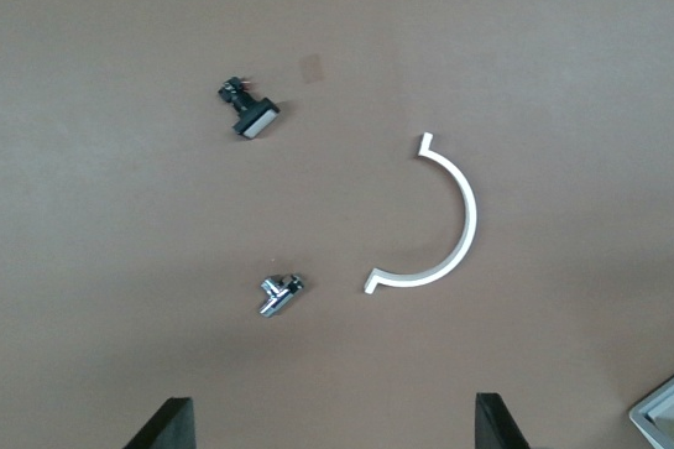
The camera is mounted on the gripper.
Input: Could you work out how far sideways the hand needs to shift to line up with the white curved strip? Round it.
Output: Right by 5 centimetres.
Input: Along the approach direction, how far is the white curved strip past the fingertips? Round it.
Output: 39 centimetres.
